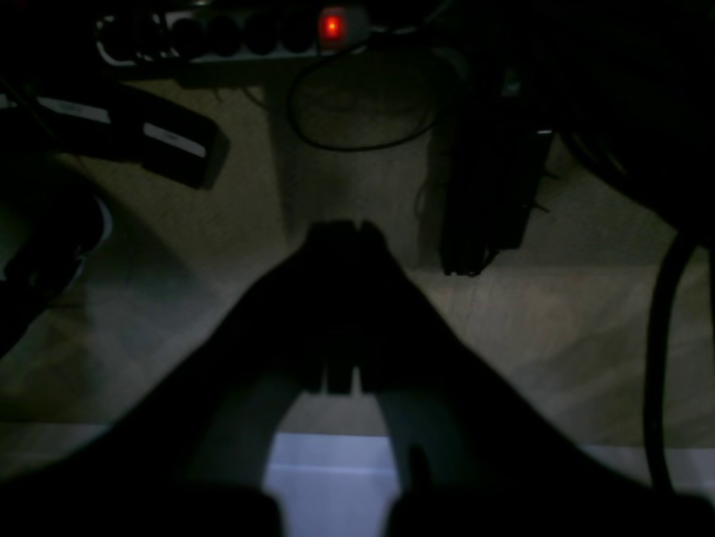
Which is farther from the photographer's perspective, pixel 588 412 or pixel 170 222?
pixel 588 412

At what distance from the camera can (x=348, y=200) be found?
0.675 m

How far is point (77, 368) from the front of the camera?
104.7 centimetres

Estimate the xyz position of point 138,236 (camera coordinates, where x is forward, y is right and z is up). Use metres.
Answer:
(0.748, -0.418, 0.062)

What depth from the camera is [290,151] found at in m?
0.625

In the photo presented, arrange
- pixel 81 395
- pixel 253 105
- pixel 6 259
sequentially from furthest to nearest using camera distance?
pixel 81 395
pixel 6 259
pixel 253 105

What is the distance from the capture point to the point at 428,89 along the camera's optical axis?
563mm

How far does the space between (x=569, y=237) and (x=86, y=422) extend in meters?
1.450

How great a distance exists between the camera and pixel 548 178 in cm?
65.5

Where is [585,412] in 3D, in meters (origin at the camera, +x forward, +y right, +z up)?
(1.051, 0.575, -0.366)

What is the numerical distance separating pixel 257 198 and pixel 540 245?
0.501m

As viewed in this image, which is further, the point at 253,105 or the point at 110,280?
the point at 110,280

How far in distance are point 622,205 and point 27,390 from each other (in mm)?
1555

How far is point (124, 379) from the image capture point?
1.063 metres

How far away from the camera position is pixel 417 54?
538 millimetres

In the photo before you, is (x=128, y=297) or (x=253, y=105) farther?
(x=128, y=297)

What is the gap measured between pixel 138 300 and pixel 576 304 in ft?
2.993

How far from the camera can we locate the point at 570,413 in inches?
41.61

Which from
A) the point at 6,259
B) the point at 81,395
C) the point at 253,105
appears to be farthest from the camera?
the point at 81,395

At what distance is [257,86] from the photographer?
0.565m

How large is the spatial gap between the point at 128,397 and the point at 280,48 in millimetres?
1082

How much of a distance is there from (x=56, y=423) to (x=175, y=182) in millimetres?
1079

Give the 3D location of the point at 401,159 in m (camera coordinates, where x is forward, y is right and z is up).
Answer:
(0.627, 0.066, 0.167)
